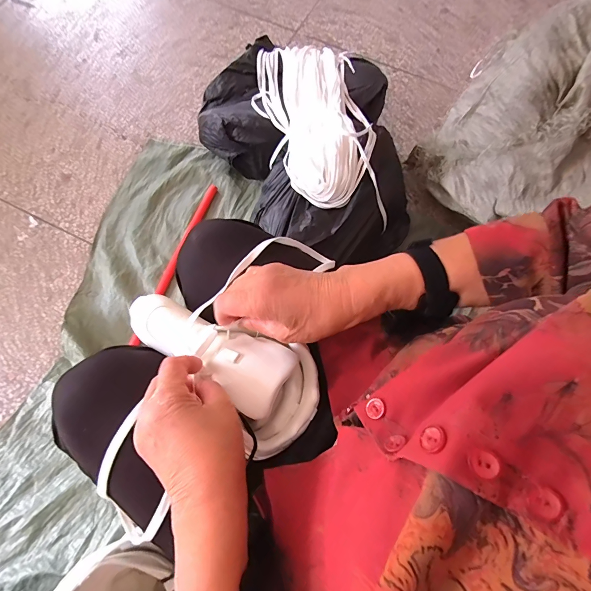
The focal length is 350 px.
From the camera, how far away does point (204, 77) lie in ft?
3.69

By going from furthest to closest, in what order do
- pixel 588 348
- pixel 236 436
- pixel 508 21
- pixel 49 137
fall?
1. pixel 508 21
2. pixel 49 137
3. pixel 236 436
4. pixel 588 348

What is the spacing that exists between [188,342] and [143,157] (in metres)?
0.86

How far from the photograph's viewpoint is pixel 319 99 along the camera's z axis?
0.83 metres

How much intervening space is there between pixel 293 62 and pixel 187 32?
21.93 inches

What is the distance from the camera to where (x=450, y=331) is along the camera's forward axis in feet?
1.02

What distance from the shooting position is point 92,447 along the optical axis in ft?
1.06

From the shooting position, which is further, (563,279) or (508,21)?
(508,21)

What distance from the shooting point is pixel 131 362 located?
1.214 ft

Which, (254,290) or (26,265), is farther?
(26,265)

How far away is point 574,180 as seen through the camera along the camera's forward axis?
681 millimetres

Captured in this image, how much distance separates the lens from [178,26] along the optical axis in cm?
119.6

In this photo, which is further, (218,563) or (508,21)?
(508,21)

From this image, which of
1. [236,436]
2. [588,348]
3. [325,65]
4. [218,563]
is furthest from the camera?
[325,65]

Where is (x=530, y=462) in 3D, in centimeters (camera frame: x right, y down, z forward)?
(10.0, 7.1, 14.7)

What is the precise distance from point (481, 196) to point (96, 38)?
1.33 m

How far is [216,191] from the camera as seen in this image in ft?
3.16

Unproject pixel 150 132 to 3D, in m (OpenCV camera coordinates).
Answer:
(-0.437, -0.491, 1.044)

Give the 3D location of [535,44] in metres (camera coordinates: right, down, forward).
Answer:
(0.481, -0.502, 0.694)

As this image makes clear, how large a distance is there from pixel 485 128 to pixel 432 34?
732 mm

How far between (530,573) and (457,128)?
89.8 centimetres

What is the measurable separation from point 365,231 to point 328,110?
0.945ft

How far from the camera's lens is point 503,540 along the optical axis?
0.483 feet
